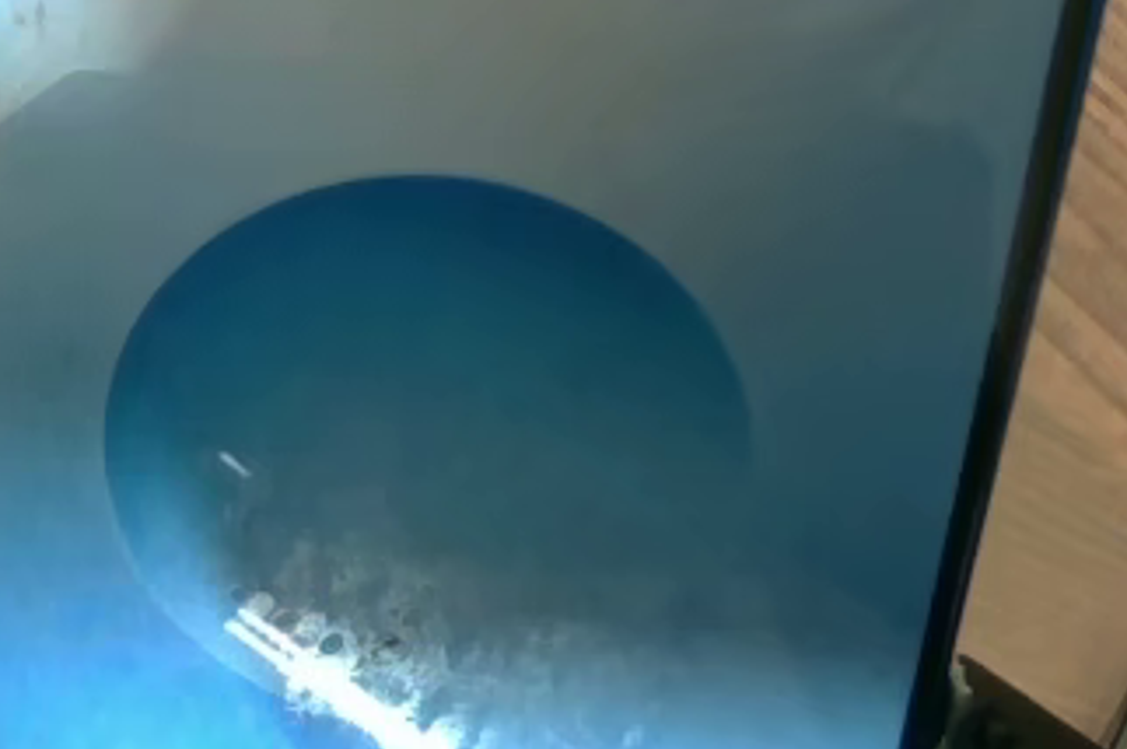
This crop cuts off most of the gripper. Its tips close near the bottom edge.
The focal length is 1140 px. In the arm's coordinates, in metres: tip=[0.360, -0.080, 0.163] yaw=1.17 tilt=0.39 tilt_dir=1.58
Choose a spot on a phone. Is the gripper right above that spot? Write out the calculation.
Phone: at (428, 57)
Going straight down, the gripper lands at: (438, 723)
Gap right in the image ≈ -0.005 m
Gap up in the image ≈ 0.056 m
Image right, in the arm's axes = (cos(yaw), sin(yaw)) = (cos(1.17), sin(1.17)) = (0.390, 0.921)
Image up, in the arm's axes = (-sin(yaw), cos(yaw)) = (-0.921, 0.390)
Move = gap right × image right + gap up × image up = -0.005 × (0.390, 0.921) + 0.056 × (-0.921, 0.390) = (-0.054, 0.017) m
New position = tip + move = (0.360, -0.080) + (-0.054, 0.017) = (0.306, -0.063) m
Length of the move = √((-0.054)² + 0.017²) = 0.057 m
Lined up (within 0.02 m)? 0.057 ≥ 0.02, so no
